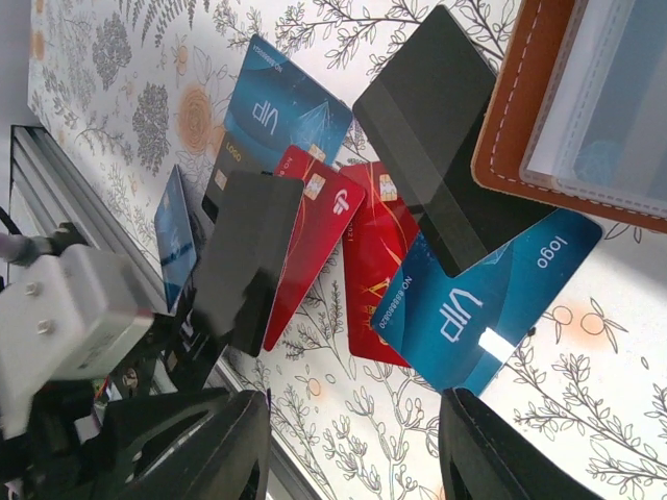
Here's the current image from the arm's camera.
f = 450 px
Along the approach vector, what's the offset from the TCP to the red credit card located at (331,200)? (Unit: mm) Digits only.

117

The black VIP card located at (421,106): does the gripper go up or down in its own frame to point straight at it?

up

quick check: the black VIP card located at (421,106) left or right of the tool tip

right

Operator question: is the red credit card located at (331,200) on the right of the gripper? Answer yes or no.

no

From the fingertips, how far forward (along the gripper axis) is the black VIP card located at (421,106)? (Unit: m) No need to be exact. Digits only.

0.10

